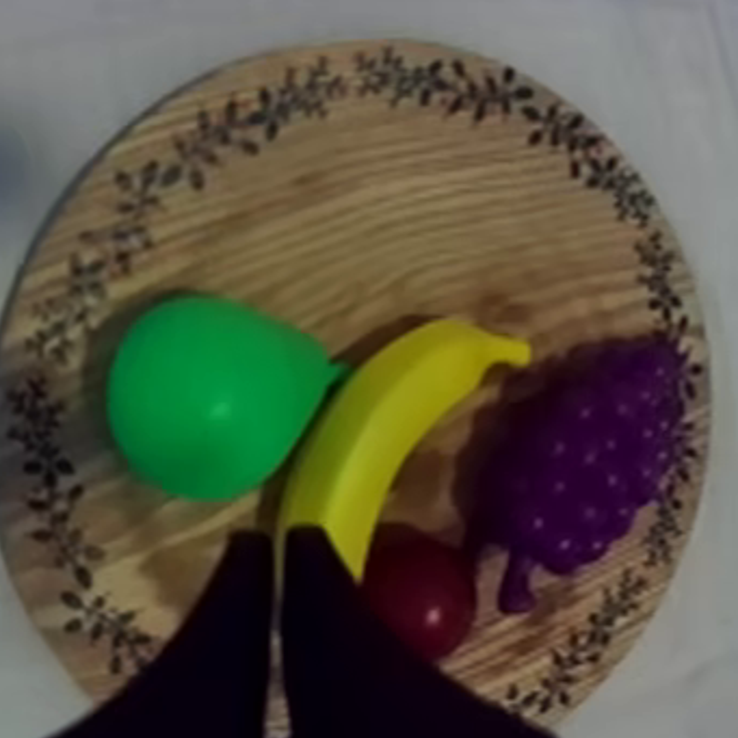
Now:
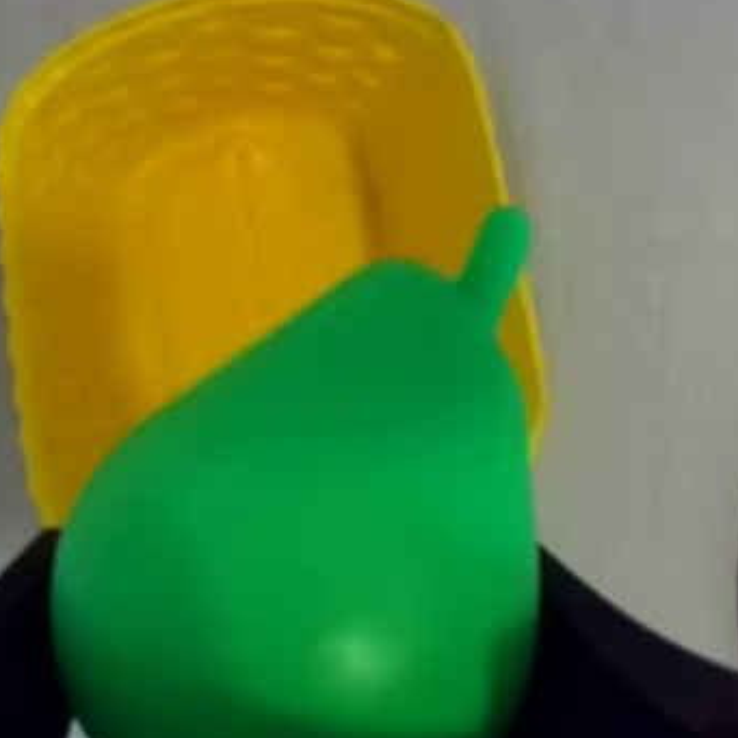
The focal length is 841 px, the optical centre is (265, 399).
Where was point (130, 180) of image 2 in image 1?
out of view
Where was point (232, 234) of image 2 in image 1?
out of view
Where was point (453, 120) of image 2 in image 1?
out of view
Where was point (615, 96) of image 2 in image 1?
out of view
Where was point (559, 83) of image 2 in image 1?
out of view
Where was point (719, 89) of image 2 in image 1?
out of view
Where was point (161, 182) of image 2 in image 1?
out of view
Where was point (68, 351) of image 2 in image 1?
out of view
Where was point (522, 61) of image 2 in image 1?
out of view
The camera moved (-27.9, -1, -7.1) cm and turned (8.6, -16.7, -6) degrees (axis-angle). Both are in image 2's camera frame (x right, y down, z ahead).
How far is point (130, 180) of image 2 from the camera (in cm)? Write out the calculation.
Same point in image 1: out of view, so can't triangulate
Estimated depth ≈ 40.2 cm
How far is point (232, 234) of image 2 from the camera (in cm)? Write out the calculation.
Same point in image 1: out of view, so can't triangulate
Estimated depth ≈ 40.9 cm
